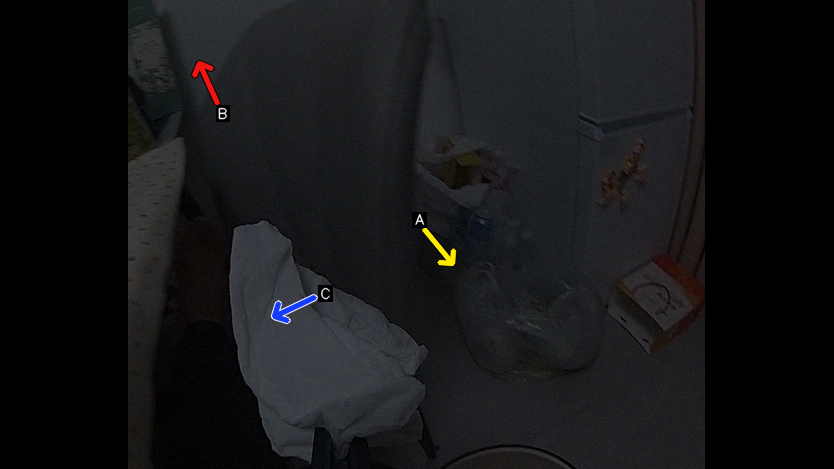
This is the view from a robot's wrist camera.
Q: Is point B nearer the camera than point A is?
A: yes
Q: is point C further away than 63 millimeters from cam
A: yes
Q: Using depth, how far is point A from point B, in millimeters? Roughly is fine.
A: 854 millimeters
